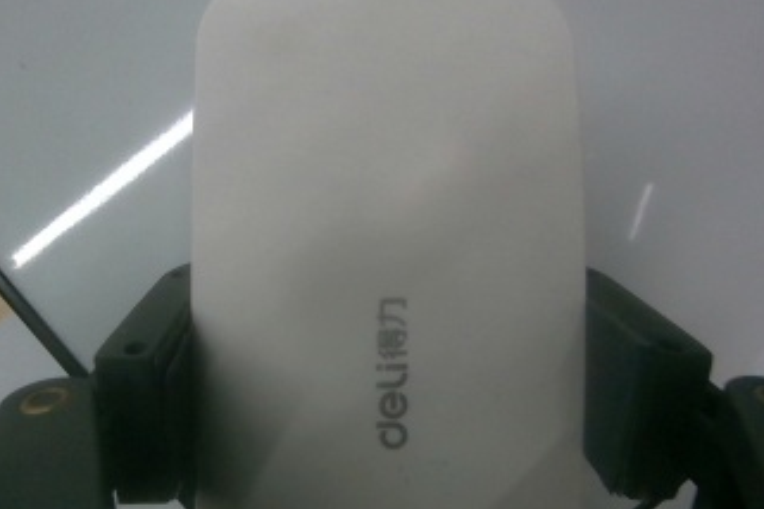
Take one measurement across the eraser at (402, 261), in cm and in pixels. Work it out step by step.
Actual span ≈ 6.4 cm
Endpoints: (193, 261), (584, 261)
Span in pixels = 584 - 193 = 391 px
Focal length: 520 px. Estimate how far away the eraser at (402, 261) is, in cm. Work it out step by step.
Depth = focal length × actual span / span in pixels = 520 × 6.4 / 391 = 8.5 cm
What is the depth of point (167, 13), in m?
0.100
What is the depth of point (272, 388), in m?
0.083
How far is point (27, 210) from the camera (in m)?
0.100
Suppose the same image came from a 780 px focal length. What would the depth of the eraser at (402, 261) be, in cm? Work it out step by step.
Depth = focal length × actual span / span in pixels = 780 × 6.4 / 391 = 12.8 cm
